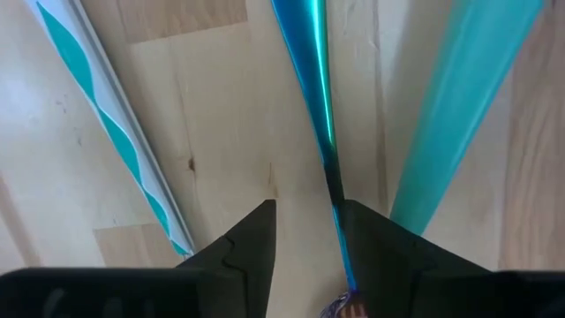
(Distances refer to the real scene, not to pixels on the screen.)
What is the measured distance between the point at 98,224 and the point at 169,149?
0.054m

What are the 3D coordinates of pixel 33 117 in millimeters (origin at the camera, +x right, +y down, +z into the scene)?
(-104, -18, 118)

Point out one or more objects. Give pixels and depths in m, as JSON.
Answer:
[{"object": "white-and-teal striped handle", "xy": [105, 115], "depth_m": 0.106}, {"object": "shiny blue handle", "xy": [304, 61], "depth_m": 0.101}, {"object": "plain teal handle", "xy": [459, 97], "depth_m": 0.097}]

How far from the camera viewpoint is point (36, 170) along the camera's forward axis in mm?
126

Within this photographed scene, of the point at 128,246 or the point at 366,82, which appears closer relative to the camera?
the point at 366,82

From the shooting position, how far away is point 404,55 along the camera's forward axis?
0.099m

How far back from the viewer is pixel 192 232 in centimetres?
12.9

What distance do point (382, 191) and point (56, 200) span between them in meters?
0.144

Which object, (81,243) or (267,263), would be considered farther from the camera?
(81,243)

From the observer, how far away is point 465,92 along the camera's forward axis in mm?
97

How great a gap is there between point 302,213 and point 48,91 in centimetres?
11.4

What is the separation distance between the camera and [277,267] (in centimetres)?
13.0

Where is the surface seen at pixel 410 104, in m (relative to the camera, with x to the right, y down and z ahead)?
(0.046, -0.021, 0.104)

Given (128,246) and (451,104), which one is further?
(128,246)

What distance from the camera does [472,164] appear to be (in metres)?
0.109

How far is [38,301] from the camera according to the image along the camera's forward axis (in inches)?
1.43

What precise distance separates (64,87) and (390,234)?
5.15 inches

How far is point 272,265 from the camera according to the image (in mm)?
92
